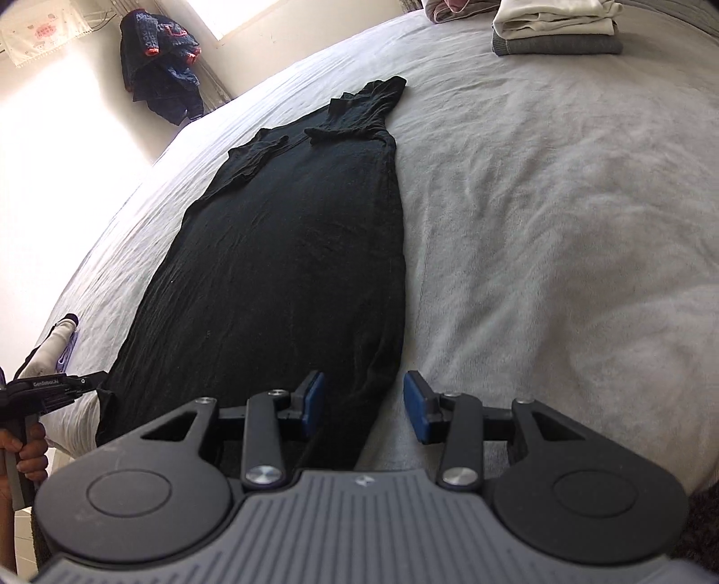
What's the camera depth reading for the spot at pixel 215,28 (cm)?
183
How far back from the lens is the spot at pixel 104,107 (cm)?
155
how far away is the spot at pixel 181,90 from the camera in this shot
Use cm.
186
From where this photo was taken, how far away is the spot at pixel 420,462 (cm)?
13
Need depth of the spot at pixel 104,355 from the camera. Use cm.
36
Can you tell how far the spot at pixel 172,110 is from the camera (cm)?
192
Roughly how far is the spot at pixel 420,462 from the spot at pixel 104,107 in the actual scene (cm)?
275
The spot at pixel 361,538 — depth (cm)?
4
